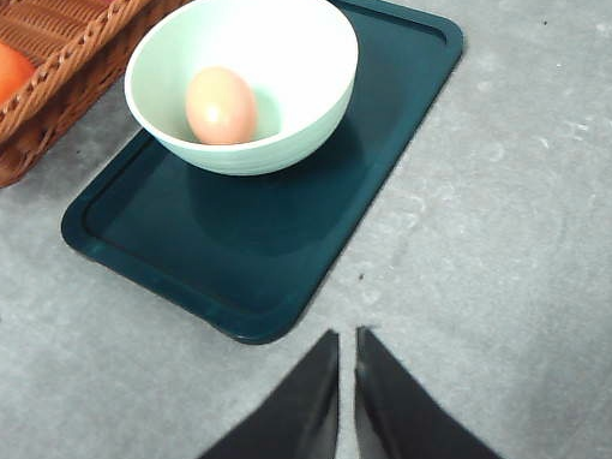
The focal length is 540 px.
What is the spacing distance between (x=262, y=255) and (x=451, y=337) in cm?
11.4

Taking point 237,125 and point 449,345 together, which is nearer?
point 449,345

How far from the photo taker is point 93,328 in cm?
30.9

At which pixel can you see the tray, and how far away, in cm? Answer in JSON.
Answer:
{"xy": [312, 230], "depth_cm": 31.6}

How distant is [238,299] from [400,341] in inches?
3.55

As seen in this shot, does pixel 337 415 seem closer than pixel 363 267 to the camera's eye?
Yes

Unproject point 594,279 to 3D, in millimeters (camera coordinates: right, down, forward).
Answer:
(153, 27, 280)

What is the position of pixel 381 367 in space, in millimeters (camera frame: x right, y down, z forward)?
(14, 26, 103)

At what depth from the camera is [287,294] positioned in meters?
0.30

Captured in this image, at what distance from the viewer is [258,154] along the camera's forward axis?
27.8cm

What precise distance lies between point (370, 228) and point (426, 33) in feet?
0.55

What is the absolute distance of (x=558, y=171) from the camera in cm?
31.6

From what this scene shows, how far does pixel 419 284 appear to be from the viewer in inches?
11.55

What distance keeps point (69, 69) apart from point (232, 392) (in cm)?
20.3

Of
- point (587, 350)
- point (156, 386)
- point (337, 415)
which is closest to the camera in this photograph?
point (337, 415)

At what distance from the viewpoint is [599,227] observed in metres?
0.29

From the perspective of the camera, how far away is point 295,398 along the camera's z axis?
0.09 m

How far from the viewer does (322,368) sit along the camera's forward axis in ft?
0.34

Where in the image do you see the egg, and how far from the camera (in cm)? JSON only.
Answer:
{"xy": [220, 105], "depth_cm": 31.7}

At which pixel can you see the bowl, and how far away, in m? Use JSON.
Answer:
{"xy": [300, 51], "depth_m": 0.340}
